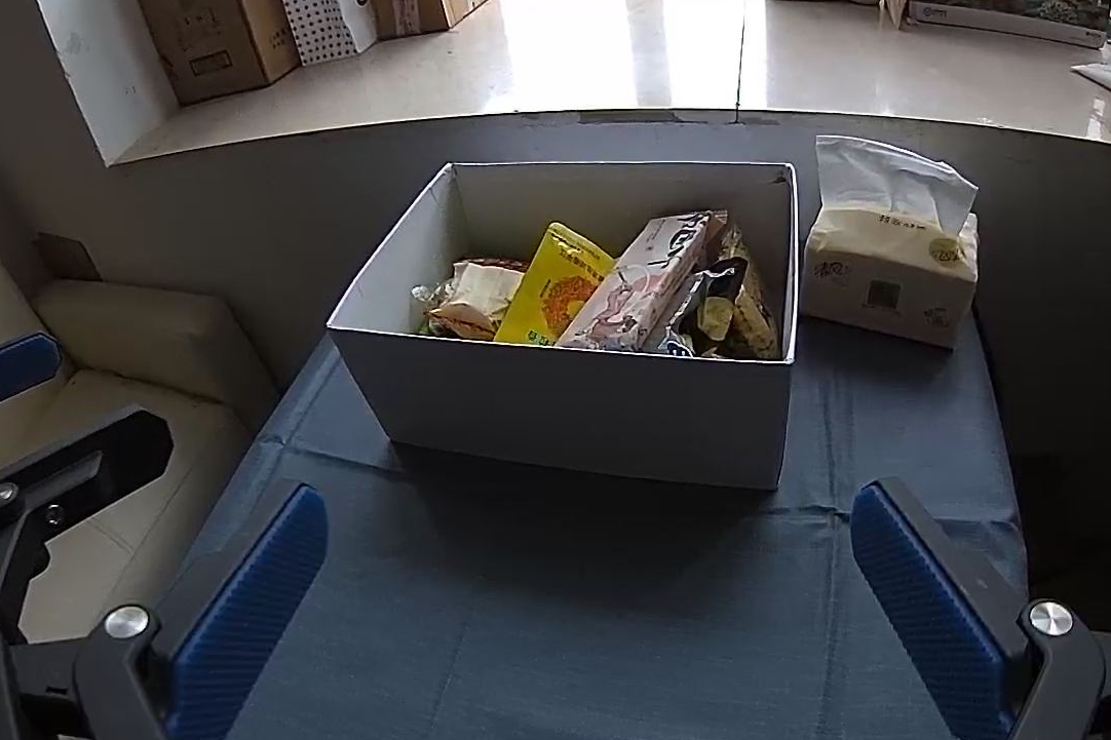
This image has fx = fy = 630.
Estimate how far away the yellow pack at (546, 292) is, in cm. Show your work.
Physical size: about 4.4 cm
Edges: (522, 280), (580, 308)
Size in pixels = sqrt((580 - 522)^2 + (308 - 280)^2) = 64 px
Distance = focal length * physical size / size in pixels = 630 * 4.4 / 64 = 43.3 cm
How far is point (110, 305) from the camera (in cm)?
92.0
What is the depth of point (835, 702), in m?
0.272
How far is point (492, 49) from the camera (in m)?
0.736
